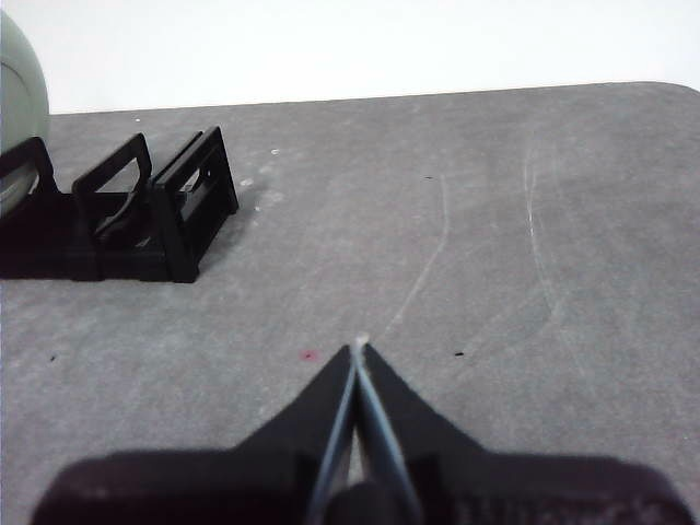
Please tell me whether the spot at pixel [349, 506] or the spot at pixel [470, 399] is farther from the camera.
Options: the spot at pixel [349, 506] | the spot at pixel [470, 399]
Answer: the spot at pixel [470, 399]
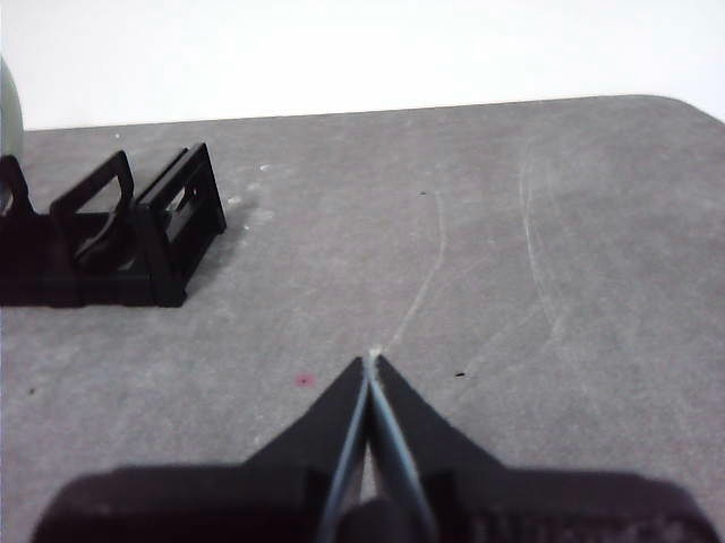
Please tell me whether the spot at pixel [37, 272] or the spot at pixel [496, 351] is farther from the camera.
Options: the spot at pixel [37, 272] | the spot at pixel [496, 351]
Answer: the spot at pixel [37, 272]
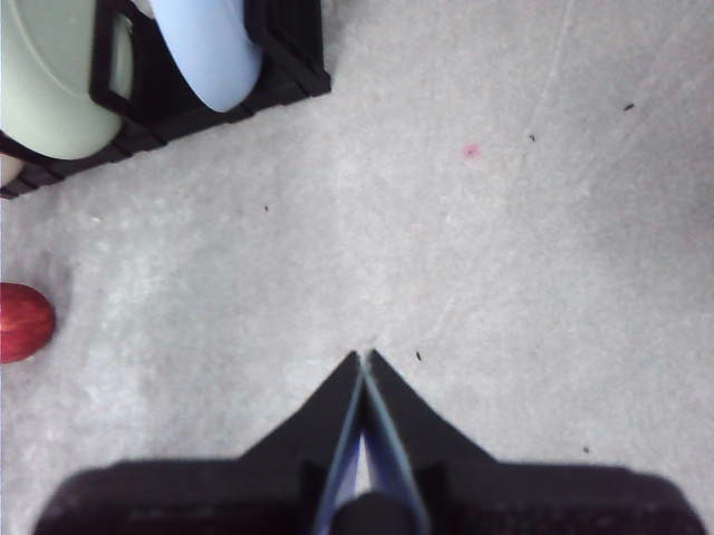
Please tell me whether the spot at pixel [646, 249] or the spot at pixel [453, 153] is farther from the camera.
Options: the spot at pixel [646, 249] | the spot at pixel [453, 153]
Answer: the spot at pixel [453, 153]
